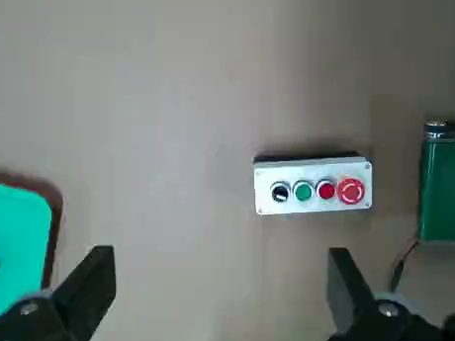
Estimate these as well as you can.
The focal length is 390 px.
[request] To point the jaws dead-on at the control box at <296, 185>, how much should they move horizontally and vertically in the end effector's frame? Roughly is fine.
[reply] Move the gripper 8 cm right and 8 cm down.
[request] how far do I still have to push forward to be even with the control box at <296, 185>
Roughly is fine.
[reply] Approx. 39 cm.
